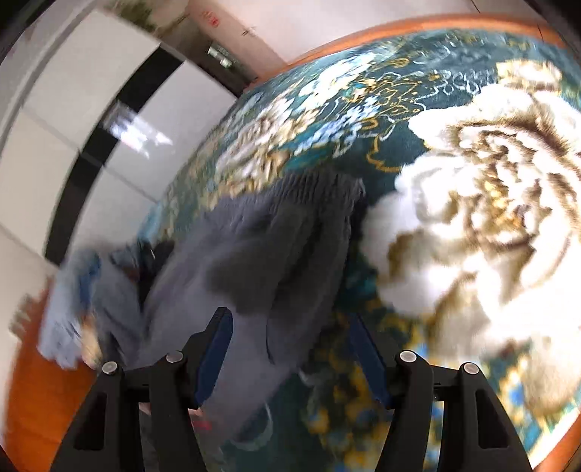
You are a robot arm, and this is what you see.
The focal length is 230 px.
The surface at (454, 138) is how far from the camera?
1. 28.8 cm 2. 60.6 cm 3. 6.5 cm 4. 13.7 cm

4

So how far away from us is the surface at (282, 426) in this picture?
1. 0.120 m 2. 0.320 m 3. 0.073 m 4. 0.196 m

1

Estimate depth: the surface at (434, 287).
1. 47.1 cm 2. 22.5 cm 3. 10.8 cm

3

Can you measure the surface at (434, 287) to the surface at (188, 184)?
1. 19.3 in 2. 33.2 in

2

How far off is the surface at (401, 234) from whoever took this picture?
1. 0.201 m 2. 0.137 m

2

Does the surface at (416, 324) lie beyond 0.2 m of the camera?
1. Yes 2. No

2

